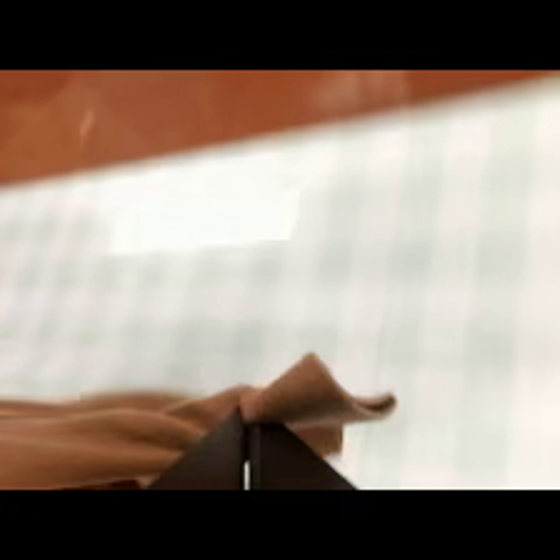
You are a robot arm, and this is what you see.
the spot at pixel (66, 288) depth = 77.4 centimeters.
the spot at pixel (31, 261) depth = 83.7 centimeters.
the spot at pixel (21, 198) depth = 91.6 centimeters.
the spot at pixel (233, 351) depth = 60.4 centimeters.
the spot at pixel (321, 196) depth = 62.4 centimeters.
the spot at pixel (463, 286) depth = 51.2 centimeters.
